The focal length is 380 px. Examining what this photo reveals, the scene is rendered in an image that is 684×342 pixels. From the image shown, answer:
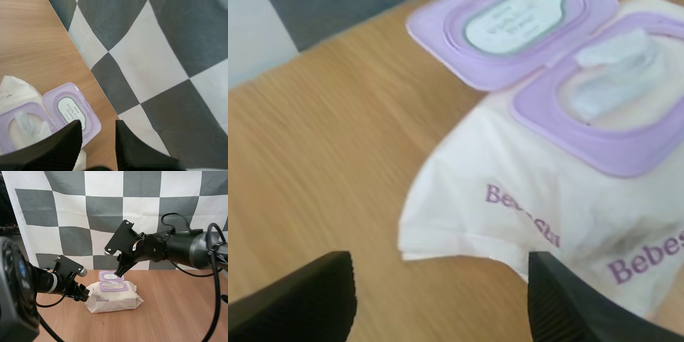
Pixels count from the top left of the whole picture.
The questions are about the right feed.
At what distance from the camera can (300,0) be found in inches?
11.15

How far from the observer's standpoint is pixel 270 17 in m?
0.279

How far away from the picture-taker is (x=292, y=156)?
0.784ft

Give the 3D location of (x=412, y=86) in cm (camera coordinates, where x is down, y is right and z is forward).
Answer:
(-5.8, -2.9, 25.9)

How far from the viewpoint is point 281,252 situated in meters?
0.210

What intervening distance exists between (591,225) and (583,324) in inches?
2.86

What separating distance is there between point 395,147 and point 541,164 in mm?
115

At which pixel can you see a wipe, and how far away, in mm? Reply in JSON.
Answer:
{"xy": [613, 69], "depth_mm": 156}

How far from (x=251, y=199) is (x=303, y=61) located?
11.0cm

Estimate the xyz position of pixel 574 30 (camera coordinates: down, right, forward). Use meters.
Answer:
(-0.069, 0.058, 0.180)

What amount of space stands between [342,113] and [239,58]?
10.2 centimetres

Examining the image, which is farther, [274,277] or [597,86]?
[274,277]

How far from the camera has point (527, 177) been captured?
0.492 feet

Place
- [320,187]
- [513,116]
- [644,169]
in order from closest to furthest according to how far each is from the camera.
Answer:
[644,169]
[513,116]
[320,187]

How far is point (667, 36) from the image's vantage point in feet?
0.538

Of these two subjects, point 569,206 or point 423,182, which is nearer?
point 569,206

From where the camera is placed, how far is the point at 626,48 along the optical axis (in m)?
0.160

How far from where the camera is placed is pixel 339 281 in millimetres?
109
